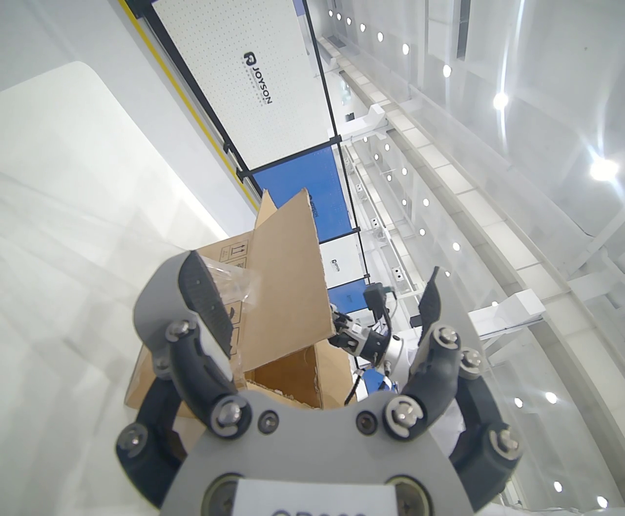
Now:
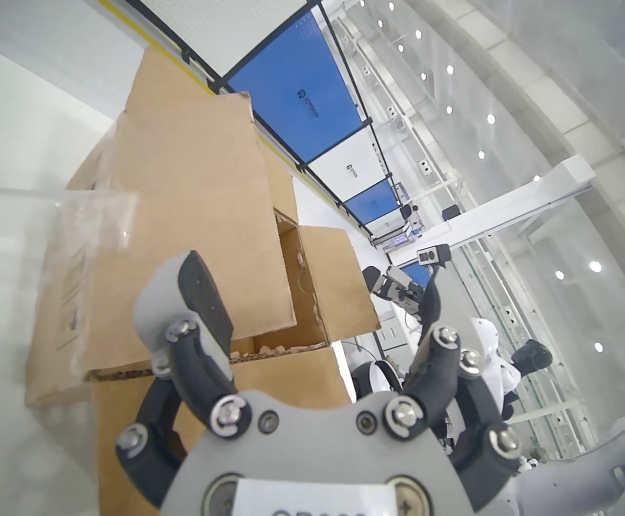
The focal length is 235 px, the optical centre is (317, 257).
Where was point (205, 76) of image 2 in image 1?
[236, 166]
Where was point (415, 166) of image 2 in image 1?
[389, 271]
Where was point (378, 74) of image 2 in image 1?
[368, 192]
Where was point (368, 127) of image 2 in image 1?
[356, 233]
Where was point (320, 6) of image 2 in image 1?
[337, 143]
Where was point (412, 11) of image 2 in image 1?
[402, 155]
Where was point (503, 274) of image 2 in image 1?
hidden
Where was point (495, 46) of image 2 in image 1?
[463, 193]
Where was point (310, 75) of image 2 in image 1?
[318, 185]
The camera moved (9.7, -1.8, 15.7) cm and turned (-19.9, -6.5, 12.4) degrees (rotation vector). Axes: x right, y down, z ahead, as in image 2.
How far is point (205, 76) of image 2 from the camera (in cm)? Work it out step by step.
Match in image 1: (236, 166)
Lens distortion: too large to triangulate
Depth by eye: about 202.9 cm
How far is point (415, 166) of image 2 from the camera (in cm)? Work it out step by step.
Match in image 1: (389, 271)
Lens distortion: small
Without the rotation = (389, 271) rotated by (19.9, 6.5, -12.4) degrees = (416, 166)
Parallax in x = 416 - 415 = 1 px, too small to triangulate
Depth by eye: about 616.5 cm
